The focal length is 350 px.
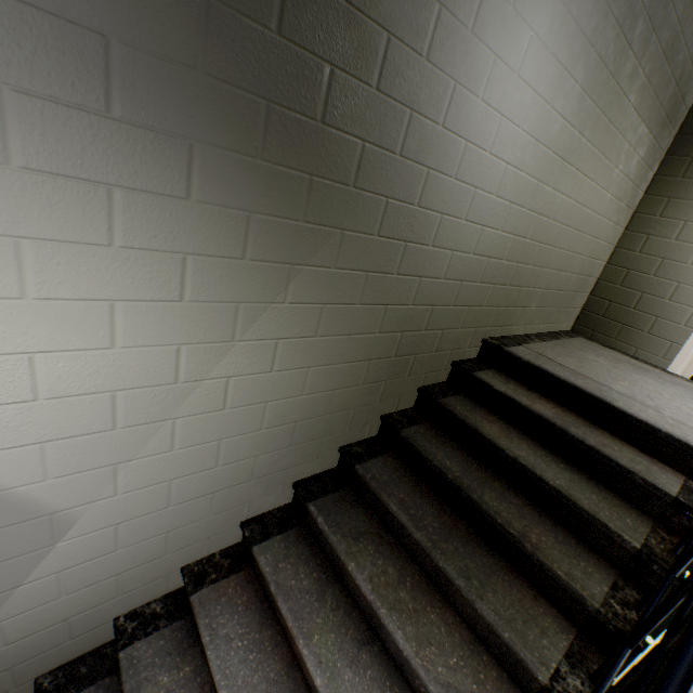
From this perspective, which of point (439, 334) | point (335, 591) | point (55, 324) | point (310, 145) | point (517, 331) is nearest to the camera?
point (55, 324)

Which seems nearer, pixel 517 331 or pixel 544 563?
pixel 544 563

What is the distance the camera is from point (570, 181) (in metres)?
2.38

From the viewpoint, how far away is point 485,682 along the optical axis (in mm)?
1386

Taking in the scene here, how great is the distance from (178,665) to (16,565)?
0.86 m

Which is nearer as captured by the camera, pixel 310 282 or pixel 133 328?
pixel 133 328

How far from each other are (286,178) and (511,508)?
6.22 feet

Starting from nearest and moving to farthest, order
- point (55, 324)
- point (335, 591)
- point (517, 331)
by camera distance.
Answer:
point (55, 324), point (335, 591), point (517, 331)

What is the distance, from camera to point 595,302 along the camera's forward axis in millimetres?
3635

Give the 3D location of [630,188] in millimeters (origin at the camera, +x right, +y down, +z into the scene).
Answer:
(2507, -1390, 3057)

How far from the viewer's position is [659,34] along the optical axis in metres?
2.21

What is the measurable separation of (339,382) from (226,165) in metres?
1.17

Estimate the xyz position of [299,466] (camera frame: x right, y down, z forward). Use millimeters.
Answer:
(-276, 701, 2031)

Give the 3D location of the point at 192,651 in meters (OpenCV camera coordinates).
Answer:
(-0.74, 1.46, 1.66)

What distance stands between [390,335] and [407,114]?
41.2 inches

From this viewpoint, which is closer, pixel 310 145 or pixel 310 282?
pixel 310 145

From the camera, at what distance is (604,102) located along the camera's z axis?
219cm

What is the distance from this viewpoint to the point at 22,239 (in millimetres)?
890

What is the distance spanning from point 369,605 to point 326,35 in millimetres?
2271

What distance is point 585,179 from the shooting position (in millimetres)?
2492

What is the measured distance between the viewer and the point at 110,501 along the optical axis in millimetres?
1394

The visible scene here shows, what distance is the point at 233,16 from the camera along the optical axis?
94cm

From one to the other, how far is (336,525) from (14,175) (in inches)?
73.8
